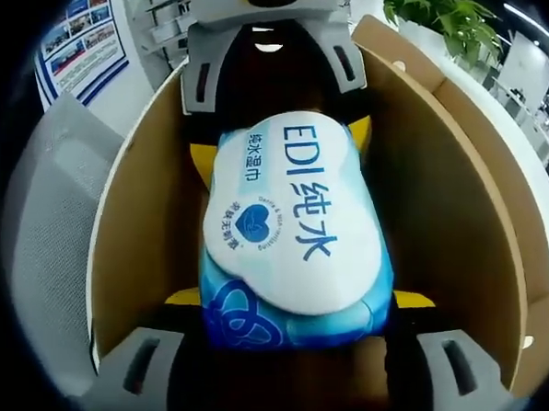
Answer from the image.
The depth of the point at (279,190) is 0.083 m.
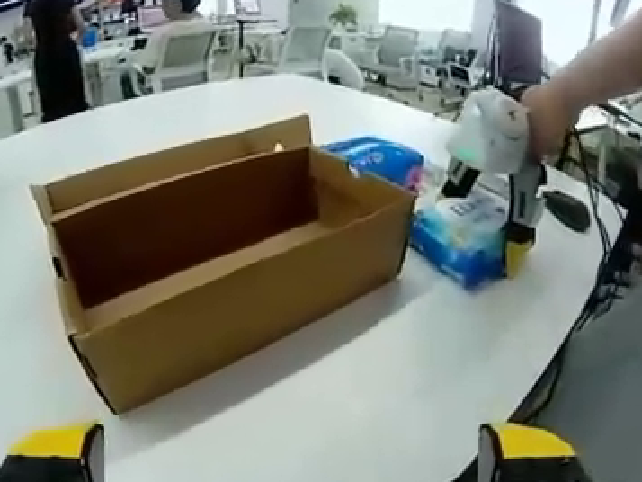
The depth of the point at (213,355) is 0.257 m.
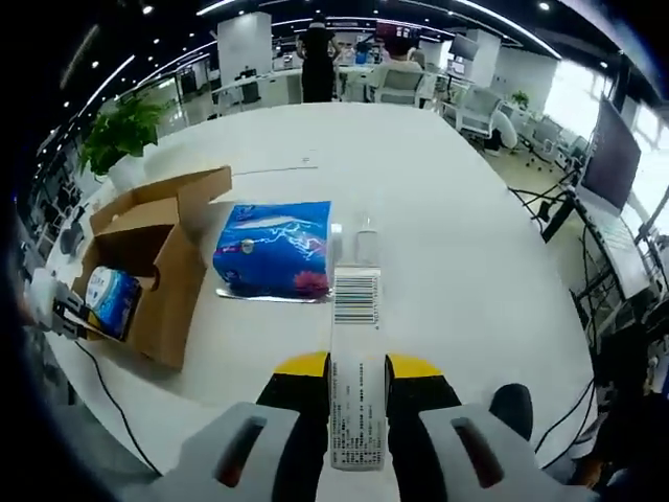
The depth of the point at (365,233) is 0.271 m.
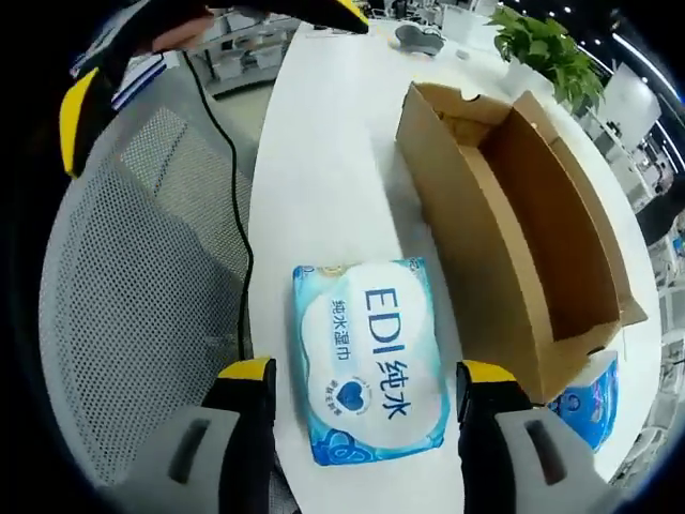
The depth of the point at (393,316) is 0.120 m.
